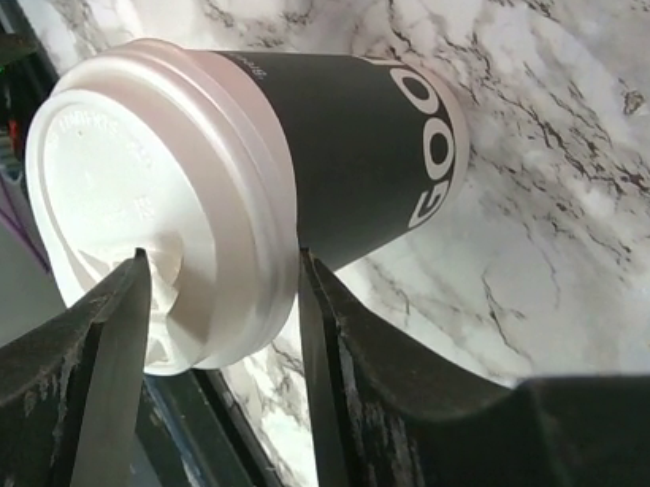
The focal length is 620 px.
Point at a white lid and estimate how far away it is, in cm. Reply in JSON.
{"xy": [157, 154], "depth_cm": 13.7}
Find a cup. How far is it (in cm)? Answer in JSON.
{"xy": [217, 162], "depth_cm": 13.8}
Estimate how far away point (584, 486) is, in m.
0.032
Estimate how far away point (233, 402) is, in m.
0.377
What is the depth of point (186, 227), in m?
0.140
